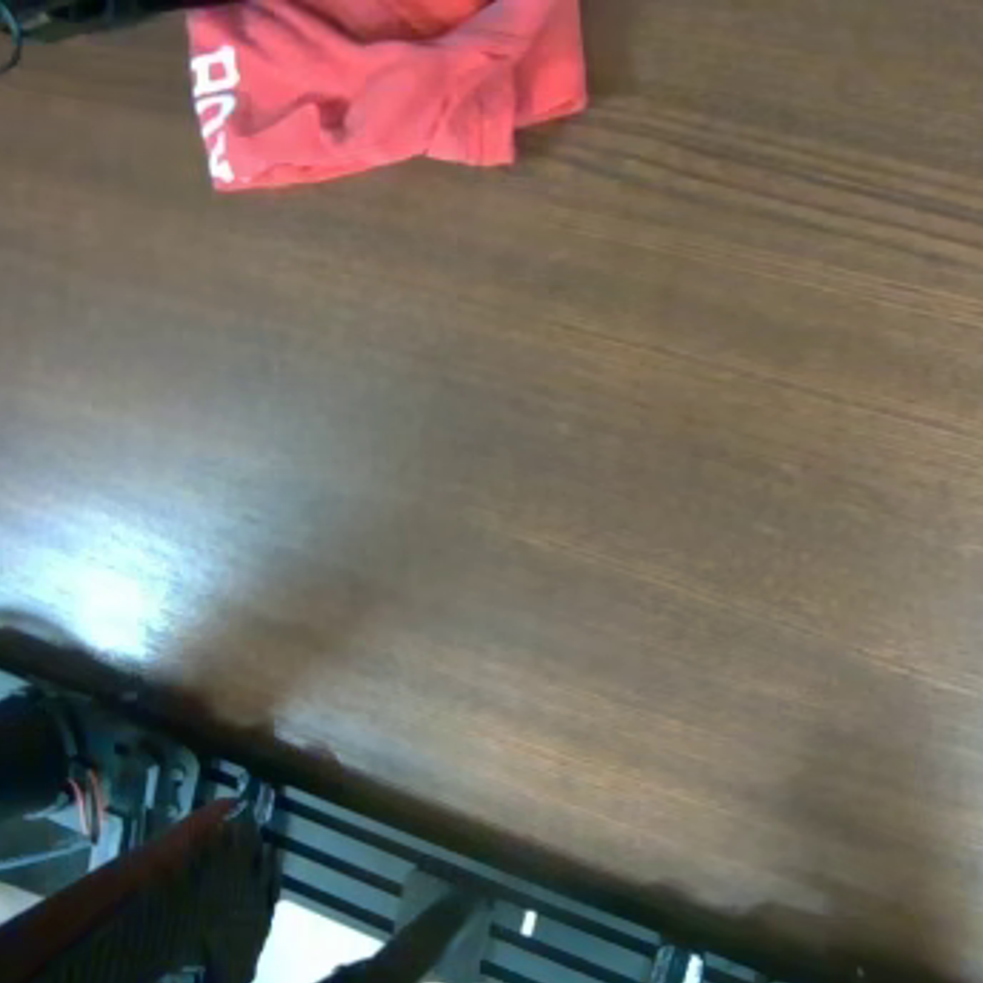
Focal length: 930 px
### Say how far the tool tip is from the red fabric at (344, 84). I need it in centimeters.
Close to 43.3 cm.

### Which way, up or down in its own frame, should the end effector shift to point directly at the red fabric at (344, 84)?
It's up in the gripper's frame.

